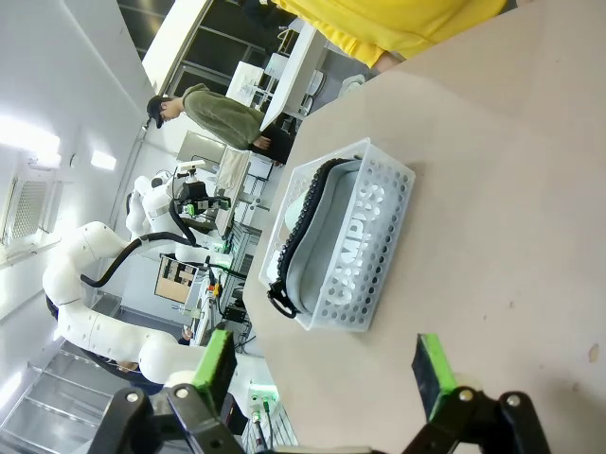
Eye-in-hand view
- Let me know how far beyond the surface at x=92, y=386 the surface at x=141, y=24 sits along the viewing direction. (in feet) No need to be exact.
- 3 feet
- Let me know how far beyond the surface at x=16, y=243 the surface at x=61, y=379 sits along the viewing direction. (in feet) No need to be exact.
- 3 feet
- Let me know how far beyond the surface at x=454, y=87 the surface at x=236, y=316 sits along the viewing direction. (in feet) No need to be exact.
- 7 feet
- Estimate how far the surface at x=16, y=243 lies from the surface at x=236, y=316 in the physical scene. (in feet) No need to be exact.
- 7 feet
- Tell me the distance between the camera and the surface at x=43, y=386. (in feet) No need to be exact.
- 9 feet
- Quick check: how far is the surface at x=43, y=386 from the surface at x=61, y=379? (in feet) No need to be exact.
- 1 foot
